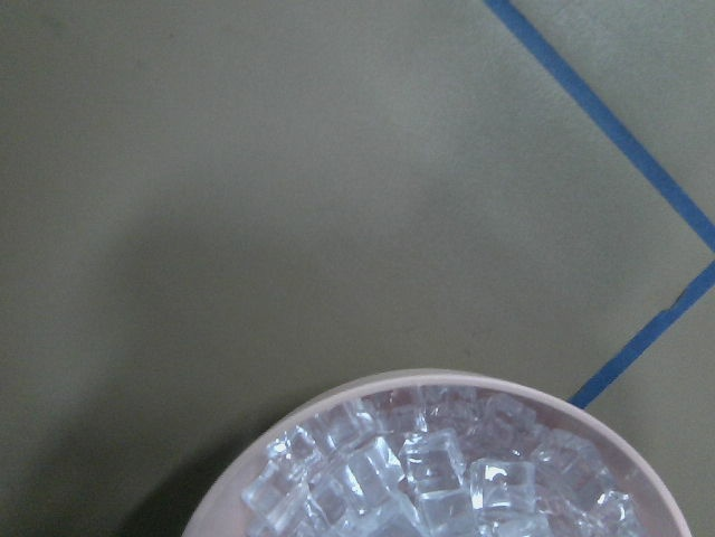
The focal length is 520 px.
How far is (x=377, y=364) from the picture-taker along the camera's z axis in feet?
0.915

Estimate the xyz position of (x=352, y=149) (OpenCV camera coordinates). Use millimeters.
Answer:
(-3, -62, 271)

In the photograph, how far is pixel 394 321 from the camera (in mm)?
278

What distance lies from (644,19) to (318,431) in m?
0.266

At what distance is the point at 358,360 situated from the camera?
278 millimetres

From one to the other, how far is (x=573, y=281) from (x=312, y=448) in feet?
0.533

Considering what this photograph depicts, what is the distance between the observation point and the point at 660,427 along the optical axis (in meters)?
0.286

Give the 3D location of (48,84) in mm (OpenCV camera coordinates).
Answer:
(-159, -94, 264)

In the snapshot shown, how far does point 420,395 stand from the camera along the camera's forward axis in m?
0.236

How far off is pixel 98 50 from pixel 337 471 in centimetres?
23.9

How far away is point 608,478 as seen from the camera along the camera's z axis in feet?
0.707

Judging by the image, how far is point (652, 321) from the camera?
282mm

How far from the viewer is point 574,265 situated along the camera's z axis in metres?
0.279

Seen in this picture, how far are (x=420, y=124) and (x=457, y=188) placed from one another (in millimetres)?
39

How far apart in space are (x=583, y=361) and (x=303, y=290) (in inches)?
6.21

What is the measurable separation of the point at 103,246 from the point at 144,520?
0.150 m

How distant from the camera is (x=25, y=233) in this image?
0.269 metres

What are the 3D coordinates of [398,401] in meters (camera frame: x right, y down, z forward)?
(0.018, 0.061, 0.235)
